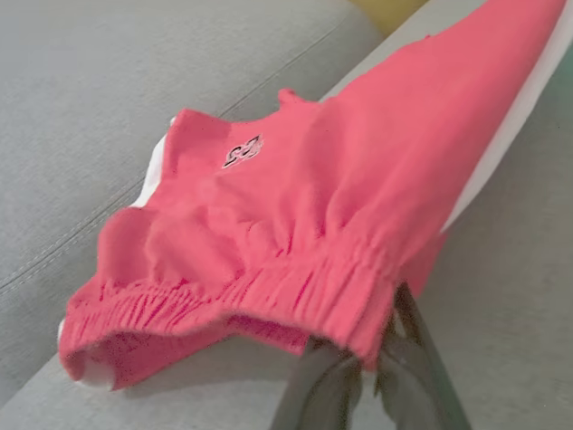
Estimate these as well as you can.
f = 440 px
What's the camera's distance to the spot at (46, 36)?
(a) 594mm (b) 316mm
(a) 594mm
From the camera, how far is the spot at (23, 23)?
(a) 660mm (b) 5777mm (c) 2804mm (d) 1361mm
(a) 660mm
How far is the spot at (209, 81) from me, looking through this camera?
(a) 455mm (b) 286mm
(a) 455mm
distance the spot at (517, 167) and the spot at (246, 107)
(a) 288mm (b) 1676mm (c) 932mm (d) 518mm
(a) 288mm
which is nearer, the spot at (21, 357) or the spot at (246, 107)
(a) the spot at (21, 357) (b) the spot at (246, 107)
(a) the spot at (21, 357)
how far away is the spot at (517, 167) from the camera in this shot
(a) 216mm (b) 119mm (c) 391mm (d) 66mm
(a) 216mm
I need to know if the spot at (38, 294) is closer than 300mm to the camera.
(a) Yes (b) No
(b) No
